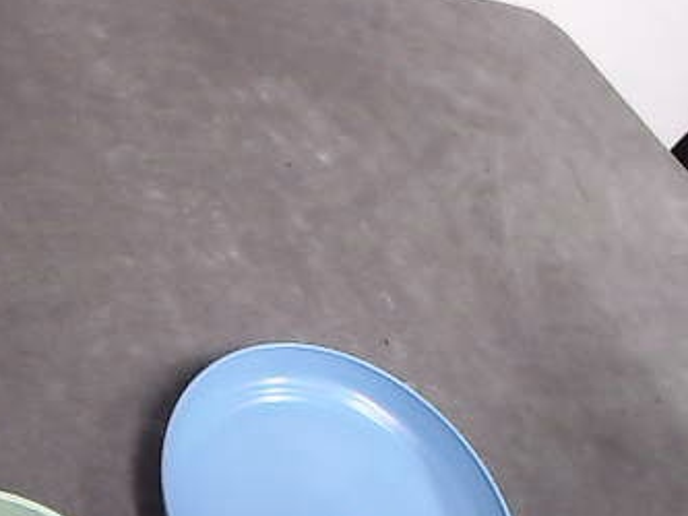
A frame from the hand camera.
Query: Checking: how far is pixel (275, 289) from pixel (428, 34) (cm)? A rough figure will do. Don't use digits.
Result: forty-eight centimetres
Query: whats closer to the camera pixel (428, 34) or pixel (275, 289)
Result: pixel (275, 289)
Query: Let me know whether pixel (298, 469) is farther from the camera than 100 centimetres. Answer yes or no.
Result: no
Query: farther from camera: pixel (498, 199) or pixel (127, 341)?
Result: pixel (498, 199)
